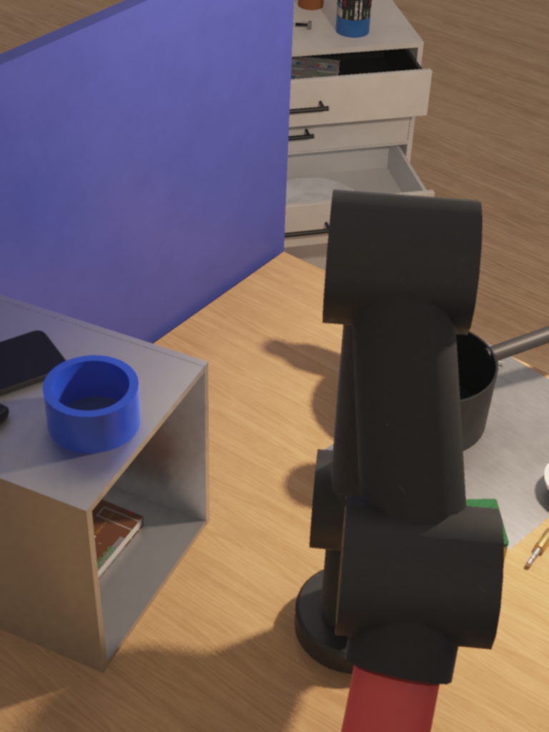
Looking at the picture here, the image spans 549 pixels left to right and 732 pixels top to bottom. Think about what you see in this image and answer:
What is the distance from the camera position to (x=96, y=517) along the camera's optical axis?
140.1cm

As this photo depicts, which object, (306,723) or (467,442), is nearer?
(306,723)

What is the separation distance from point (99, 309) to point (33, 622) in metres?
0.469

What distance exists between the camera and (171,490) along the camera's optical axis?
1.420m

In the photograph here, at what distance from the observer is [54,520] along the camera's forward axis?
113.5 centimetres

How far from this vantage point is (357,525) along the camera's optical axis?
31.93 inches

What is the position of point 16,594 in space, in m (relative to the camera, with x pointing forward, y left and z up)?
(1.245, 0.271, -0.240)

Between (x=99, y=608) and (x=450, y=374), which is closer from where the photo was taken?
(x=450, y=374)

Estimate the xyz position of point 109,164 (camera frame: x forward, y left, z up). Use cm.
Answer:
(146.8, 20.5, 24.9)

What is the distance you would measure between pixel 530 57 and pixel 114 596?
3.151m

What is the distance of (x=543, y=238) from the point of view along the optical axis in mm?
3148

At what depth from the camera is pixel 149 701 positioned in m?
1.237

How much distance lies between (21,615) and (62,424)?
0.818 feet

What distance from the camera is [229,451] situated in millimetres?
1531

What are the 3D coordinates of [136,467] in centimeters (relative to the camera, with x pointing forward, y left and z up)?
(142.3, 16.6, -12.1)

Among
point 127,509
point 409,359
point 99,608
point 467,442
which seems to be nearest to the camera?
point 409,359

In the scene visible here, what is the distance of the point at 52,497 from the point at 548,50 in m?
3.374

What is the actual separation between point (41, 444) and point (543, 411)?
0.738 metres

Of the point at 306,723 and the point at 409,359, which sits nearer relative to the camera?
the point at 409,359

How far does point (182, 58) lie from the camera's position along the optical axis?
1497 millimetres

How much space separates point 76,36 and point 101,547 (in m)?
0.581

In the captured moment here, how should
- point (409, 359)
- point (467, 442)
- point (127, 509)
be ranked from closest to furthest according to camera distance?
1. point (409, 359)
2. point (127, 509)
3. point (467, 442)

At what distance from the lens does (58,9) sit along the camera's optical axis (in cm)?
419.8
